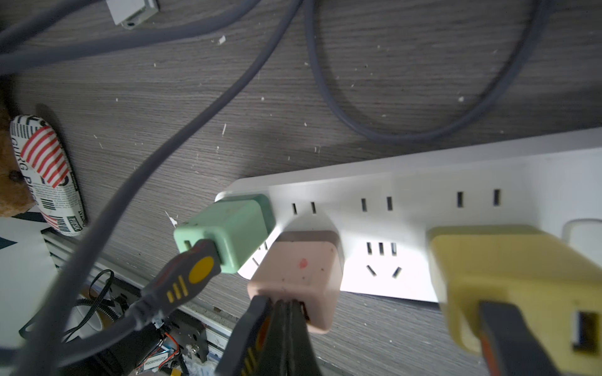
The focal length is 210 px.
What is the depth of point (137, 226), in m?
0.269
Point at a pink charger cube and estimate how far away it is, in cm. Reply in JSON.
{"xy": [299, 270], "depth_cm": 10.3}
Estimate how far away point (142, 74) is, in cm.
17.9
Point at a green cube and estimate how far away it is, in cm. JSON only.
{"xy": [237, 221], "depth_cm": 11.4}
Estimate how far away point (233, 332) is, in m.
0.086
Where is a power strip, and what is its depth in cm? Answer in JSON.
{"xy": [531, 182], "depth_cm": 8.6}
